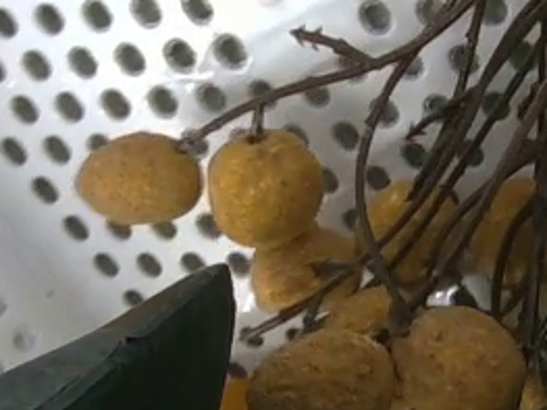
Question: What is the true 3D distance from point column 329, row 86 to point column 48, row 100?
Answer: Roughly 7.0 centimeters.

Question: Can you tell how far point column 329, row 86 is from the camera?
Answer: Roughly 18.1 centimeters.

Question: Which is further into the scene, point column 392, row 390 or point column 48, row 100?
Answer: I think point column 48, row 100.

Question: I want to know how far point column 354, row 19 is from the camera.
Answer: I'd estimate 17.3 centimeters.

Question: Check whether the distance from the camera to point column 329, row 109 exceeds 40 centimeters. True or false?
Answer: false

Question: Compute the depth of point column 171, row 352 in camera coordinates.
Answer: Roughly 11.9 centimeters from the viewpoint.

Question: What is the distance between the camera and point column 387, row 109?
Answer: It's about 17.8 centimeters away.

Question: Can you measure point column 171, row 352 to point column 387, row 109?
Answer: My estimate is 8.2 centimeters.

